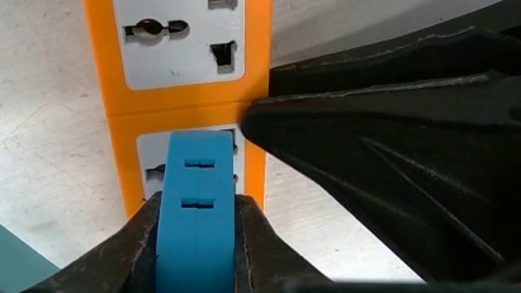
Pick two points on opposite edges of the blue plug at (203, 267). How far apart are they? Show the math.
Real size: about 1.4 cm
Opposite edges: (156, 267), (235, 267)
Apparent size = 235 - 156 = 79 px
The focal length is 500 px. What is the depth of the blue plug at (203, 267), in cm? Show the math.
Distance = focal length * real size / apparent size = 500 * 1.4 / 79 = 8.9 cm
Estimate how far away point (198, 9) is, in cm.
12.9
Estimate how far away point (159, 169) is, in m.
0.162
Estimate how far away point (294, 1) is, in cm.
16.5
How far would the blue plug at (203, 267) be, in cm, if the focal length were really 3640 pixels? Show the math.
Distance = focal length * real size / apparent size = 3640 * 1.4 / 79 = 64.5 cm
